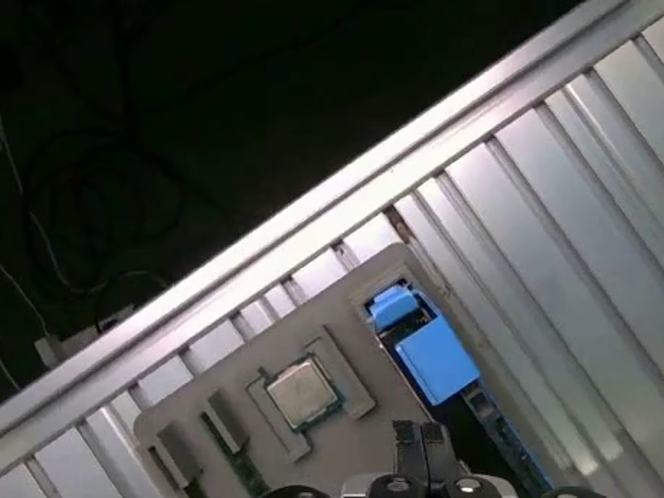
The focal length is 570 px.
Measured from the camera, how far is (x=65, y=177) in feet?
4.103

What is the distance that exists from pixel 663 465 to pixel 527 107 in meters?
0.246

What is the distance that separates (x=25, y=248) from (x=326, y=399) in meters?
1.123

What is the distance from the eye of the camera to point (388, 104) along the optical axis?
119.0 cm

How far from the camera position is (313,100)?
3.944ft

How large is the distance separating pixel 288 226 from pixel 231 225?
866 millimetres

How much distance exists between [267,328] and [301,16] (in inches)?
39.48

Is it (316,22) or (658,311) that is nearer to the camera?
(658,311)

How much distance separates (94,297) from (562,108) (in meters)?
1.115

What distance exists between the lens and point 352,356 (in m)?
0.356

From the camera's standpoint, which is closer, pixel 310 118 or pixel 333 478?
pixel 333 478

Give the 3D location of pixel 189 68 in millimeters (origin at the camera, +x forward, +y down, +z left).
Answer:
(1223, -384, 301)

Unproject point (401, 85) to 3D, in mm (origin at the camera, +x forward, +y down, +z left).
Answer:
(1189, -347, -147)

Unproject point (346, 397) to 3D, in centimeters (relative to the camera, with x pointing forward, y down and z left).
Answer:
(34.8, 9.0, -0.9)

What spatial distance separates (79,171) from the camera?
4.092 ft

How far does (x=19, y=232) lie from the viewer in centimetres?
126.2

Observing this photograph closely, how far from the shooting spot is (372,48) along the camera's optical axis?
1194 millimetres

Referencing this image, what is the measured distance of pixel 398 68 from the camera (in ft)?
3.902

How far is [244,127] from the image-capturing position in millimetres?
1214

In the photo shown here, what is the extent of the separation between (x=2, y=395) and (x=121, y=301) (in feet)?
1.055
